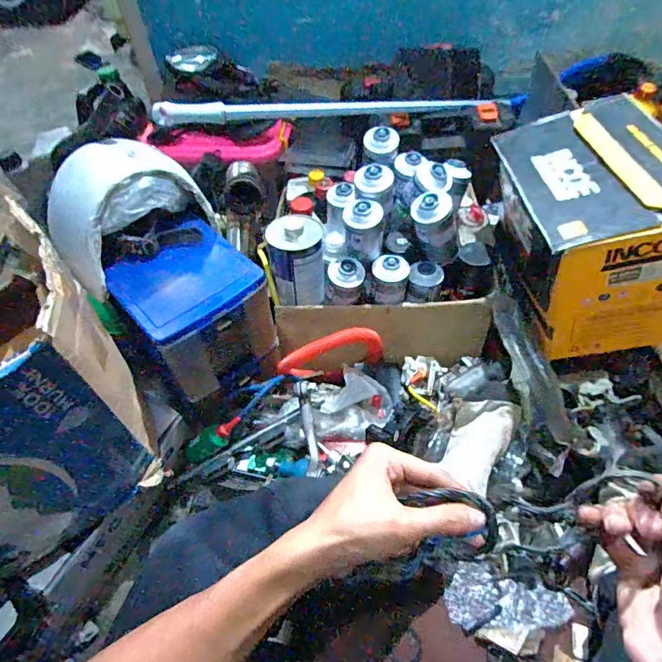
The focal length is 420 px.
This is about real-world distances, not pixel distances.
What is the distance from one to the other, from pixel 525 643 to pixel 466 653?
0.266 ft

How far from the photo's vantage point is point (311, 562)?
27.8 cm

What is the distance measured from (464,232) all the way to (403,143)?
0.283m

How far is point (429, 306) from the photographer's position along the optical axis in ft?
2.572

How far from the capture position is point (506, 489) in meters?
0.668

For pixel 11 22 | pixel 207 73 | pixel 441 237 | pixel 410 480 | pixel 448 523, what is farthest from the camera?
pixel 11 22

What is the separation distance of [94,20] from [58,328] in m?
2.357

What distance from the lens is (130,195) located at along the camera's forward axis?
583 millimetres

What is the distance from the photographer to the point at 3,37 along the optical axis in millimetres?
1771

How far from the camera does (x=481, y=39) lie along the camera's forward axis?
40.97 inches

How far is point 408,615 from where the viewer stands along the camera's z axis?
0.614m

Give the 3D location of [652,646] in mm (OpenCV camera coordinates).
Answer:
(182, 180, 242)

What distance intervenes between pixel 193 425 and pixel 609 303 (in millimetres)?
629

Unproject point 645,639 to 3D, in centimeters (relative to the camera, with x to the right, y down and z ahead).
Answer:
(18.2, 17.9, 24.7)

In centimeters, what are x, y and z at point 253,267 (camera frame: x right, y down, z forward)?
(-11.1, -8.7, 59.8)

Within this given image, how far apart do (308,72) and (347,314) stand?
0.648 metres

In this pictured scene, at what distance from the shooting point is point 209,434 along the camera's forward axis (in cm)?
66.7

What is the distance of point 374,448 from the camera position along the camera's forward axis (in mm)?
323

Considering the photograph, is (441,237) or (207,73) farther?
(207,73)

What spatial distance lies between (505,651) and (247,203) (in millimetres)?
878

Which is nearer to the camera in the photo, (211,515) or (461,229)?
(211,515)

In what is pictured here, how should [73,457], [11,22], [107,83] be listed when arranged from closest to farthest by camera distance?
1. [73,457]
2. [107,83]
3. [11,22]
